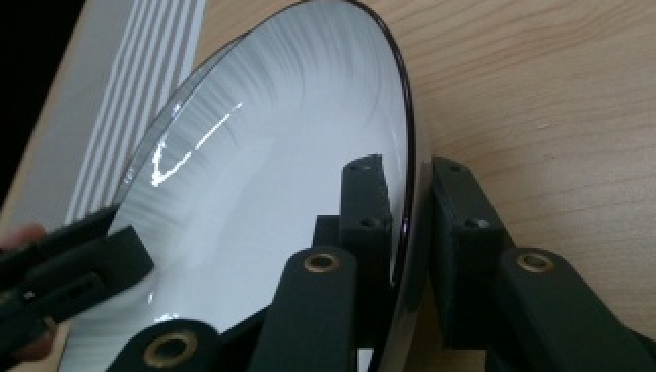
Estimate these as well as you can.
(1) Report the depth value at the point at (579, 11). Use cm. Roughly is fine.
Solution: Approximately 14 cm
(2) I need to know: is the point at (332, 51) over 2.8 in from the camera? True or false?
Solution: True
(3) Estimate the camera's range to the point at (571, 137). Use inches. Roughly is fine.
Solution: Approximately 5 in
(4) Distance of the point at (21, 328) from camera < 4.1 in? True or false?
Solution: False
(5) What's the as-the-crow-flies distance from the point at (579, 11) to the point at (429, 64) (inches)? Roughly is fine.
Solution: Approximately 2 in
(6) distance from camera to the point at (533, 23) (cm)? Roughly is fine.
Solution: Approximately 15 cm
